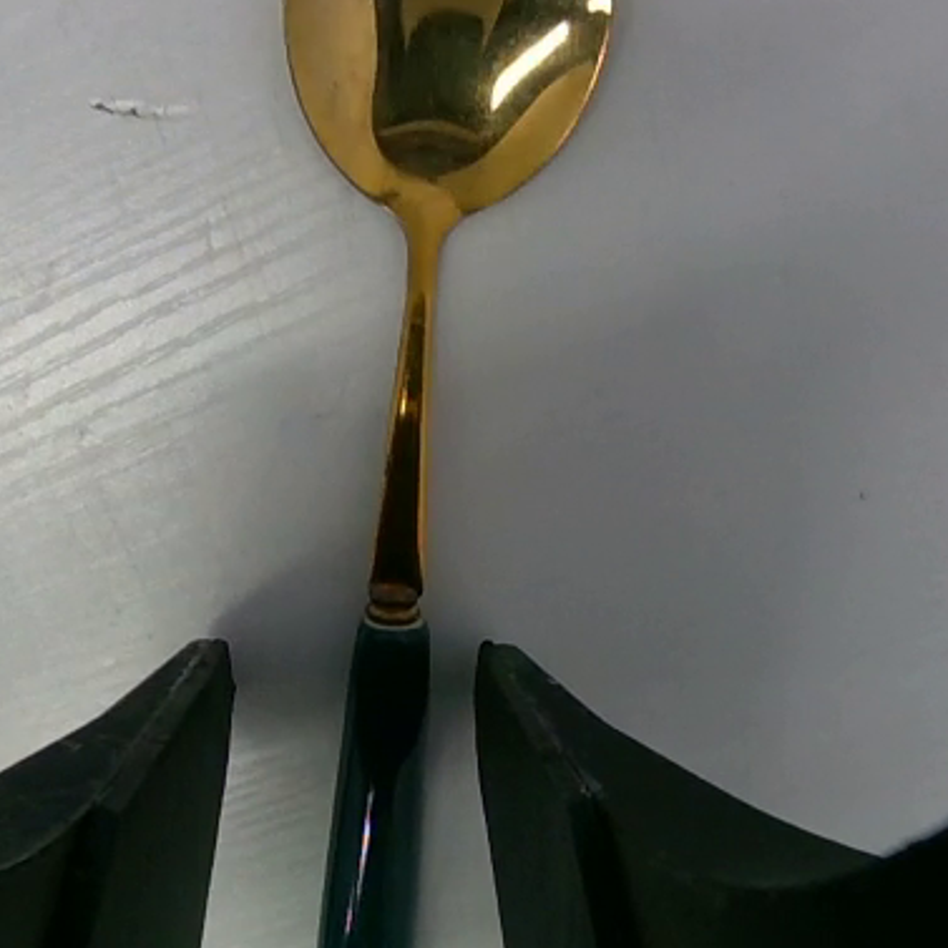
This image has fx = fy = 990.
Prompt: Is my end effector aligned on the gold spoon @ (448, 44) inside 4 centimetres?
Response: No.

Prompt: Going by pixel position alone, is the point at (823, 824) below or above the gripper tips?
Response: Below.

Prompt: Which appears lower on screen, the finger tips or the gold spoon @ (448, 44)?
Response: The finger tips.

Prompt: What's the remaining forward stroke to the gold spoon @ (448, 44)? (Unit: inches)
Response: 1.7

